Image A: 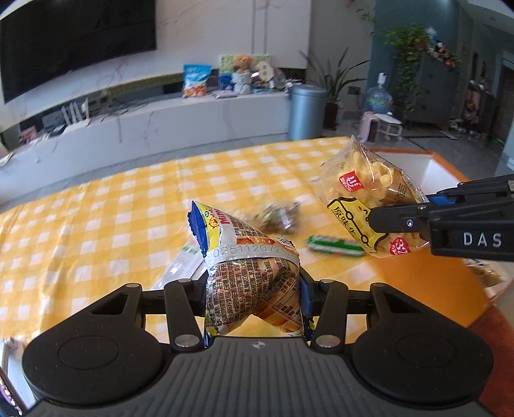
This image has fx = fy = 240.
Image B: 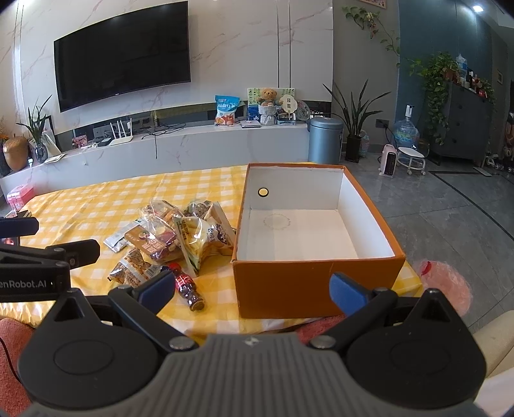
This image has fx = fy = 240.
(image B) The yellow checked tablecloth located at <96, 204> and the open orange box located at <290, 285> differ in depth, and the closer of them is the open orange box.
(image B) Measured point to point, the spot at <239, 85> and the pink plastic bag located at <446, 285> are 1858 mm apart.
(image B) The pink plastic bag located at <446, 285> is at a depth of 541 mm.
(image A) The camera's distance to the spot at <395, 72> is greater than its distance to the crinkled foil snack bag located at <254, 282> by 1861 mm.
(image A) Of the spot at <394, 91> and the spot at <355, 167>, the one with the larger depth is the spot at <394, 91>.
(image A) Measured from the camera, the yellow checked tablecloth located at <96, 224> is 353 mm away.
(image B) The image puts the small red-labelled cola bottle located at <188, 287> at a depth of 339 mm.
